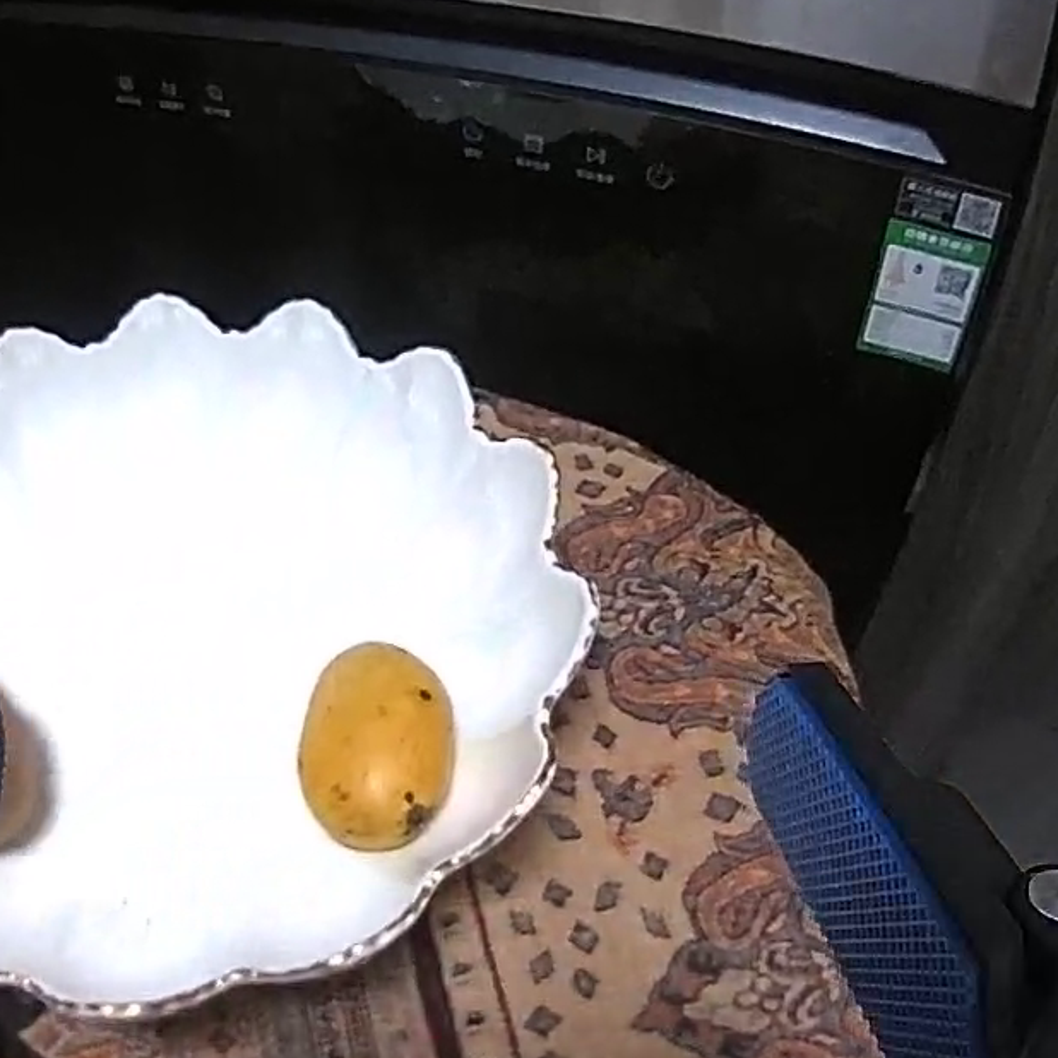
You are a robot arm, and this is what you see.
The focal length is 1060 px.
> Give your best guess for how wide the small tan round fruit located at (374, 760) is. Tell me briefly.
It measures about 1.8 inches.
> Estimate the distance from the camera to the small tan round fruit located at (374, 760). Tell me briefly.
Approximately 11.7 inches.
